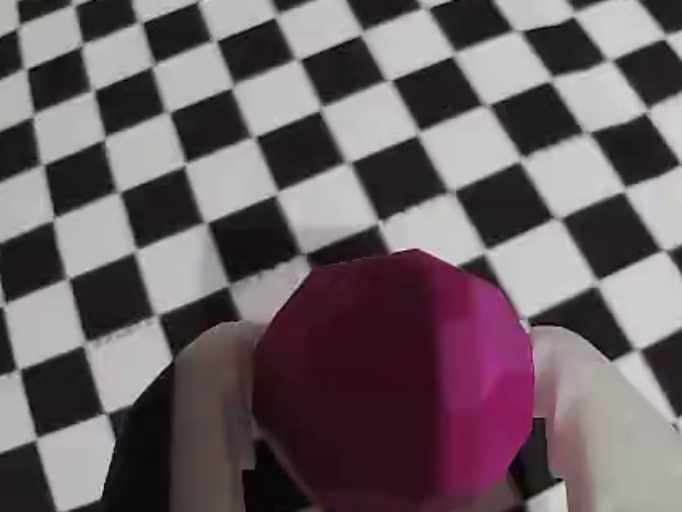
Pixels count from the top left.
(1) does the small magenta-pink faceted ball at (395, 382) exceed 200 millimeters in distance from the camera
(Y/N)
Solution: N
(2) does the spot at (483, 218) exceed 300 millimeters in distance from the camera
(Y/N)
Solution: N
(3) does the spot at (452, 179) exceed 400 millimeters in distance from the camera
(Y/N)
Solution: N
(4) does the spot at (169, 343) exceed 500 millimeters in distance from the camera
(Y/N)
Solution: N
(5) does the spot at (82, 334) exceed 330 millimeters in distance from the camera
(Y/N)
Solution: N
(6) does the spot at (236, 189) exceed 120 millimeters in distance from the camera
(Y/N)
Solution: Y
